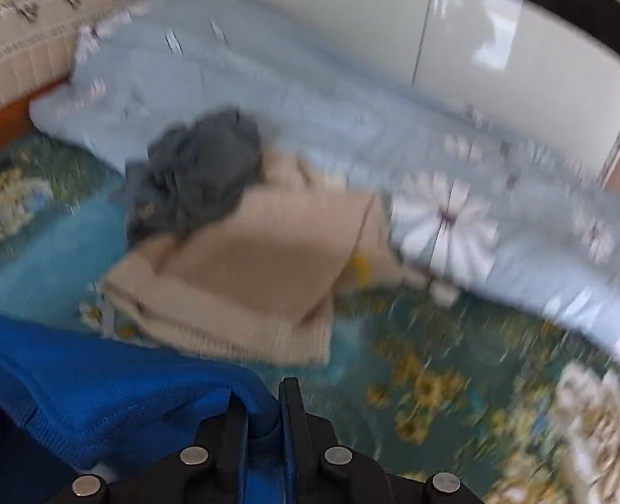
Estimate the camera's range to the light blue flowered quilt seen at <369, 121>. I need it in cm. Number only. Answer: 69.8
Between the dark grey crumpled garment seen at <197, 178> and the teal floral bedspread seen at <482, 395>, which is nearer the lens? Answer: teal floral bedspread
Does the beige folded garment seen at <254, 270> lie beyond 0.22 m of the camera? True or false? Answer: True.
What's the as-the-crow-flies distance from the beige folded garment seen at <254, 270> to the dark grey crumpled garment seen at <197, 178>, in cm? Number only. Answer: 17.2
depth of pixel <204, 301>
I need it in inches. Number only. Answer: 15.6
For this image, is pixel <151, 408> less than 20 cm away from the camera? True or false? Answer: True.
